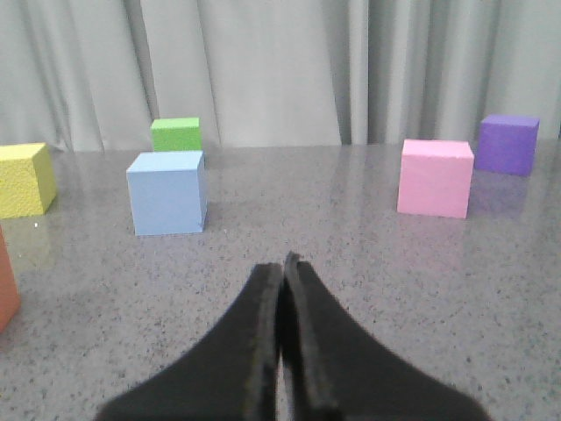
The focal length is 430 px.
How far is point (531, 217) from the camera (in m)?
0.408
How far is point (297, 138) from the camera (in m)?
0.697
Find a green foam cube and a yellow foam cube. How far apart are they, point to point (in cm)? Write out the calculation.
Green foam cube: at (175, 134), depth ~ 55.1 cm
Yellow foam cube: at (24, 178), depth ~ 42.9 cm
Offset across the image ~ 13.3 cm
Depth offset = 55.1 - 42.9 = 12.2 cm
Distance = sqrt(offset across the image**2 + depth offset**2) = sqrt(13.3**2 + 12.2**2) = 18.0 cm
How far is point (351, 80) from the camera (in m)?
0.679
